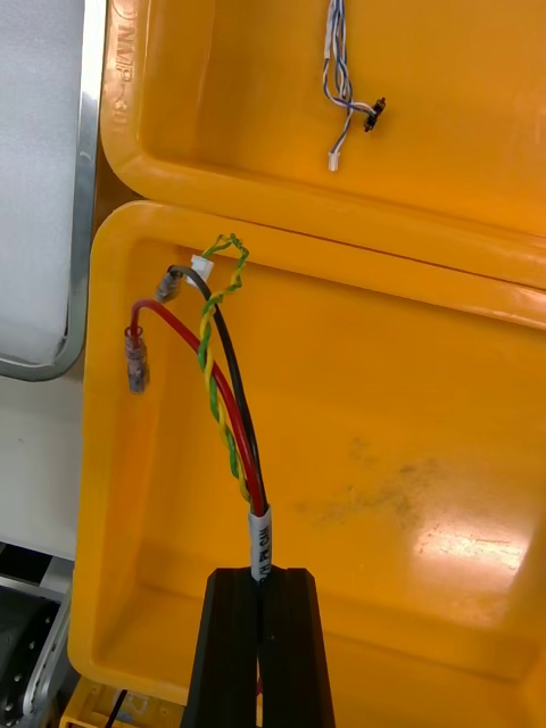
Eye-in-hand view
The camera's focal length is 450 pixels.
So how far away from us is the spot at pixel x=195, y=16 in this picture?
The spot at pixel x=195, y=16 appears at a camera distance of 0.194 m.
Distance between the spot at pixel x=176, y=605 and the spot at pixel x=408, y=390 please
Going straight from the spot at pixel x=176, y=605 to the spot at pixel x=408, y=390 covers 0.236 m.
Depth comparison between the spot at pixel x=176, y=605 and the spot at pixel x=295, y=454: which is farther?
Of the spot at pixel x=176, y=605 and the spot at pixel x=295, y=454, the camera is farther from the spot at pixel x=176, y=605.
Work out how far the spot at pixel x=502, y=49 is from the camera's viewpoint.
The distance from the camera to the spot at pixel x=502, y=49 is 0.201 m.
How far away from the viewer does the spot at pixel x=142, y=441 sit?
From the viewpoint of this photo, the spot at pixel x=142, y=441 is 0.286 m away.
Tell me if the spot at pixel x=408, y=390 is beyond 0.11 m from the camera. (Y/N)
Y.
